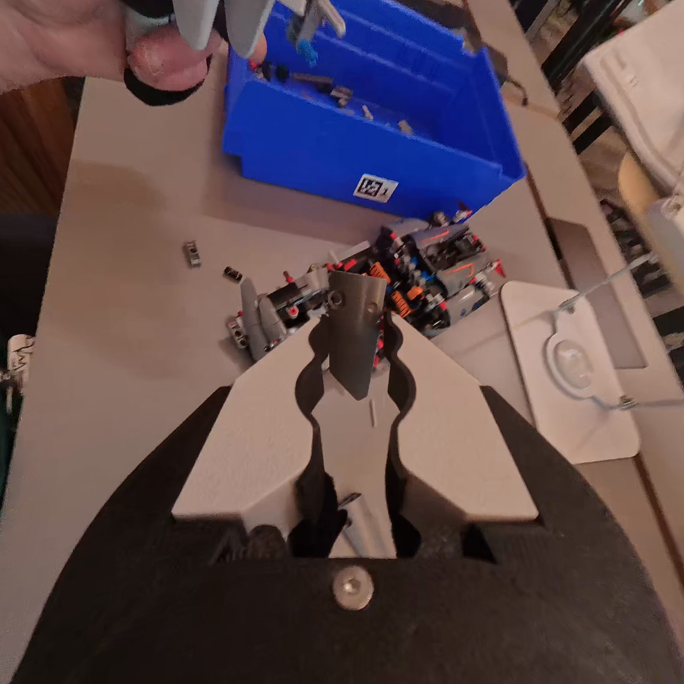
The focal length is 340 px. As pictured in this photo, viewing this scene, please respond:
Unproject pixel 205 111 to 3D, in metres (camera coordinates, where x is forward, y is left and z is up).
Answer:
(0.369, 0.141, 0.240)

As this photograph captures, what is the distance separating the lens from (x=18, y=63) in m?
0.220

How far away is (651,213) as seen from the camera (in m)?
0.279

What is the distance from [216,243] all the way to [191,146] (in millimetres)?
112

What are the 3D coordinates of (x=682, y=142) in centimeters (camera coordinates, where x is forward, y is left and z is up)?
(27.3, -28.1, 16.4)

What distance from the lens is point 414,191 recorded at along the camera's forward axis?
1.220 feet

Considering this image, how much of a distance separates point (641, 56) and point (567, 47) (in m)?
0.729

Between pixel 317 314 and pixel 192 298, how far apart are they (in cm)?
10.3

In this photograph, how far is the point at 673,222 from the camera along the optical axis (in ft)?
0.859

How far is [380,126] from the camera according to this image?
11.59 inches

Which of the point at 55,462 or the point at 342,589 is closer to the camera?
the point at 342,589

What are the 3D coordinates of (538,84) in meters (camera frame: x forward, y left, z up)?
(0.705, -0.408, 0.533)

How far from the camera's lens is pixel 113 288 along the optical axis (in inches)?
10.64

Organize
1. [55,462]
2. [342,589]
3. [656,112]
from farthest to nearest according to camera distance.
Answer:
[656,112] > [55,462] > [342,589]

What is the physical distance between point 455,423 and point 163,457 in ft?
0.215

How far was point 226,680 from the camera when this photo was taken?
0.041 metres

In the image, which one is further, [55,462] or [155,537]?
[55,462]

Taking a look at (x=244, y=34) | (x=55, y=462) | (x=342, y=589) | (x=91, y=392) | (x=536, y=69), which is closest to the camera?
(x=342, y=589)

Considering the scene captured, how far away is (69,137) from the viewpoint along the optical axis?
0.612 meters

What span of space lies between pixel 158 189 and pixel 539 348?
0.439 metres

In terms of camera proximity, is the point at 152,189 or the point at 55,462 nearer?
the point at 55,462

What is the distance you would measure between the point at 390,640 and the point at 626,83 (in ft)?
1.428

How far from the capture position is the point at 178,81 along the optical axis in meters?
0.223
